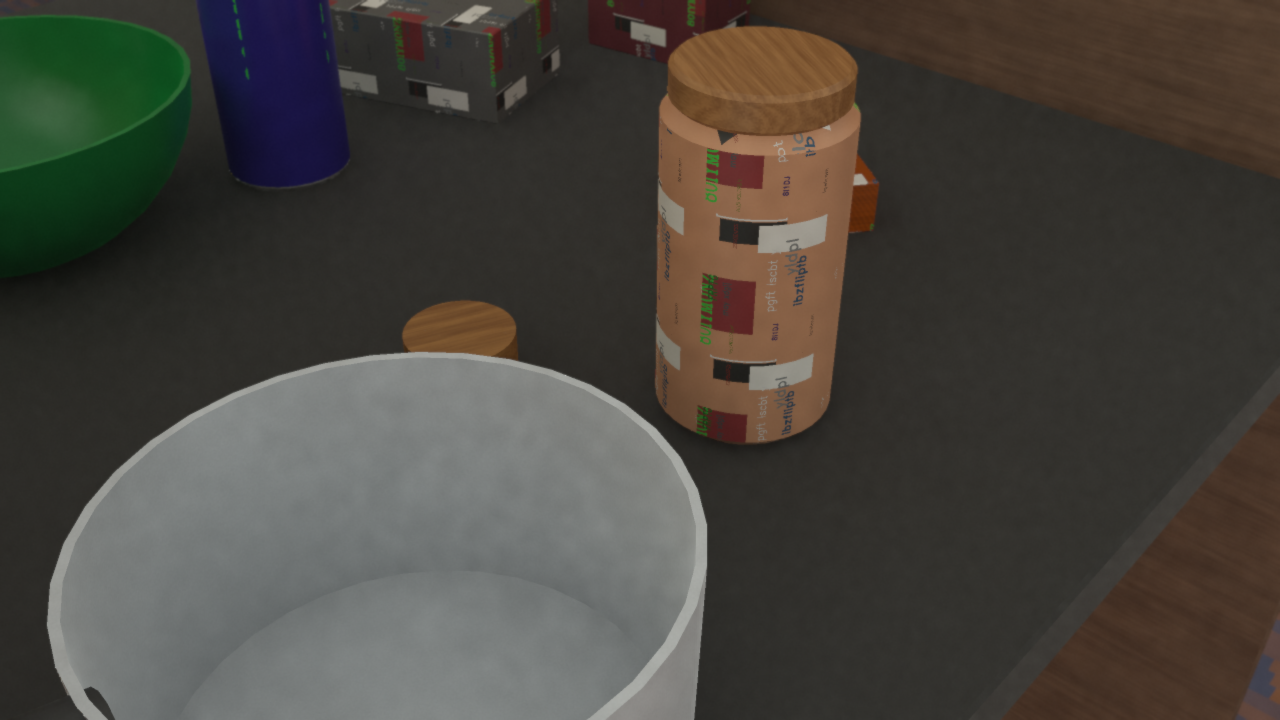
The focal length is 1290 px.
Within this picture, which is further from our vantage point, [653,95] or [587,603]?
[653,95]

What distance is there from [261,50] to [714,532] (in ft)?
1.16

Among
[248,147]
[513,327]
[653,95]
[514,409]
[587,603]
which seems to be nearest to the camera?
[514,409]

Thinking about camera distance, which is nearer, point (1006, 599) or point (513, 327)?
point (1006, 599)

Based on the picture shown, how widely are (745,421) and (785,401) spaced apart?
0.02 metres

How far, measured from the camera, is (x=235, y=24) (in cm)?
64.5

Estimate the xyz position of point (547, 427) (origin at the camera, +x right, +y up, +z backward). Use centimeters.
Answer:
(-3.0, -2.2, -41.5)

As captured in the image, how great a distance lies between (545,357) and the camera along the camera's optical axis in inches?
22.70

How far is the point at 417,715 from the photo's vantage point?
409 mm

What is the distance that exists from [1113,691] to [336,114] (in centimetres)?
71.2

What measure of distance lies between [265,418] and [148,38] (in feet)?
1.20

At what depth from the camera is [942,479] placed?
510 mm

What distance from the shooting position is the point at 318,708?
41.1 centimetres

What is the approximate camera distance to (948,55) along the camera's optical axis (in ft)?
2.78

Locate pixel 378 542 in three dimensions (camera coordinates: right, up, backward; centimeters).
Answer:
(-9.1, -6.3, -44.9)

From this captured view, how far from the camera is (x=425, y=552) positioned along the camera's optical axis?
45.6 cm

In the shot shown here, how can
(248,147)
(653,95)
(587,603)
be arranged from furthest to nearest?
(653,95) → (248,147) → (587,603)

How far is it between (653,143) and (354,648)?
1.327ft

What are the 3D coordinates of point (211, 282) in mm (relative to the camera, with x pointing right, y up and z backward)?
(-207, 38, -627)

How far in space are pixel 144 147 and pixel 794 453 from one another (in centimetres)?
32.8

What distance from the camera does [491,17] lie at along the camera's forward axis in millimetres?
763

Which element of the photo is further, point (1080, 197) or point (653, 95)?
point (653, 95)

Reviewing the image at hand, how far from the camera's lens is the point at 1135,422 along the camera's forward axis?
540 mm
